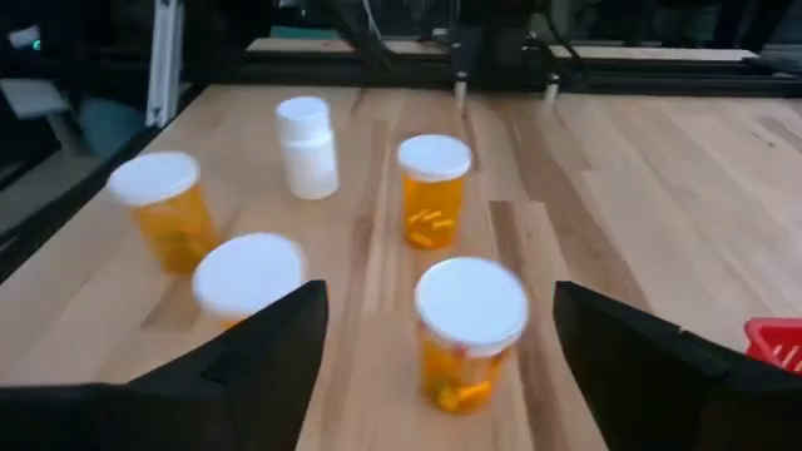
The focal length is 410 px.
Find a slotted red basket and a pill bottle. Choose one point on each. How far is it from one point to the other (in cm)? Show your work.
Slotted red basket: pixel (772, 332), depth ≈ 16.8 cm
Pill bottle: pixel (471, 305), depth ≈ 16.4 cm
Offset in the image plane ≈ 12.7 cm
Depth offset = 16.8 − 16.4 = 0.4 cm
Total distance = √(offset in the image plane² + depth offset²) = √(12.7² + 0.4²) = 12.7 cm
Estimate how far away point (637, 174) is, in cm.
35.7
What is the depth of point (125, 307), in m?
0.241
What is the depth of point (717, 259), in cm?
27.8
